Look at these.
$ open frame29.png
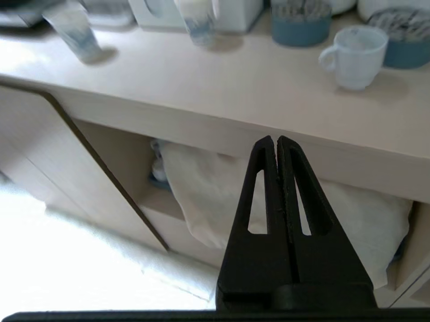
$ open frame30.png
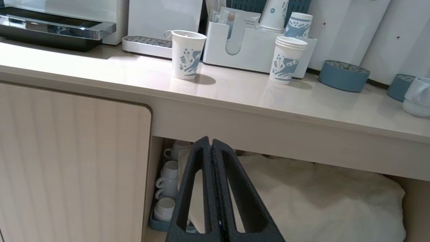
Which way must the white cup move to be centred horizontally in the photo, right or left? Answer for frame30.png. left
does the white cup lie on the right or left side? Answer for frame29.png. right
